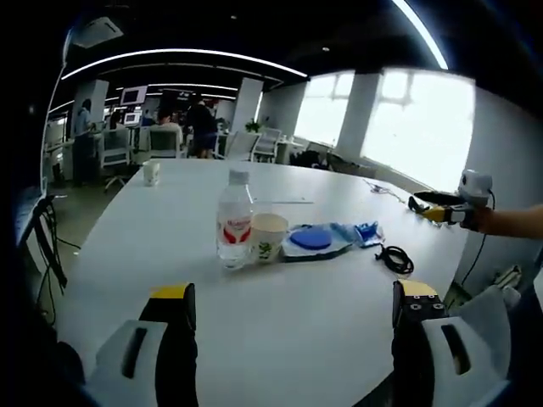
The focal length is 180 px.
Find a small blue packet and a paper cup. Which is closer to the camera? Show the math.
Small blue packet: at (366, 231), depth ≈ 50.9 cm
Paper cup: at (268, 237), depth ≈ 31.0 cm
Comparison: 31.0 < 50.9
Closer: paper cup
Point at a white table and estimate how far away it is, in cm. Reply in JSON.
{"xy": [281, 321], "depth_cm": 22.7}
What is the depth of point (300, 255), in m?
0.367
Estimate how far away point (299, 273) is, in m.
0.334
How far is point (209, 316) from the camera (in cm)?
20.3
